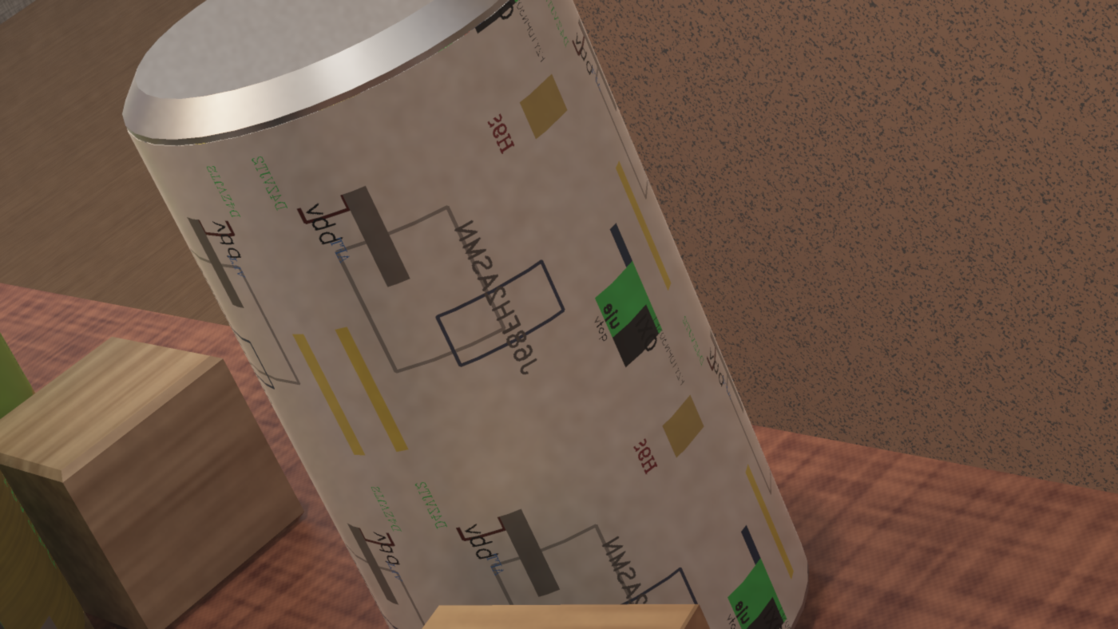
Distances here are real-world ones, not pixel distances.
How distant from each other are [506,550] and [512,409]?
2.3 centimetres

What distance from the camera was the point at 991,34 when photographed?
0.776 metres

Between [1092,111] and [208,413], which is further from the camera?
[1092,111]

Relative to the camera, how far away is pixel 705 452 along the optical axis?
0.349 metres

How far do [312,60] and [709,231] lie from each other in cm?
65.0

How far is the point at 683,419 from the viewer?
34.5 cm

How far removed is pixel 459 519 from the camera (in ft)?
1.107

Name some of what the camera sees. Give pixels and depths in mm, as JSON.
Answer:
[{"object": "block", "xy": [145, 480], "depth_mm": 444}]

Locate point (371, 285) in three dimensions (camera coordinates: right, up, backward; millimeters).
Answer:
(-26, 4, -320)

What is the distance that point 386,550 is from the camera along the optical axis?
1.141 feet

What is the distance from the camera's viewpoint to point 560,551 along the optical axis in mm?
339

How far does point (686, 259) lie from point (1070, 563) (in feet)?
2.034

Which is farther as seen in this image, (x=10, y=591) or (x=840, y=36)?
(x=840, y=36)

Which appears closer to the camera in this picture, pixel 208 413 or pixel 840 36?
pixel 208 413

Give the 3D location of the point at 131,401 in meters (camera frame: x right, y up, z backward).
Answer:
(-0.082, -0.017, -0.448)

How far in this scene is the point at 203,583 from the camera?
45.4 cm

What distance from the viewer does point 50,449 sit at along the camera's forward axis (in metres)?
0.444

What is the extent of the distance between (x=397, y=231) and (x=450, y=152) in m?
0.013
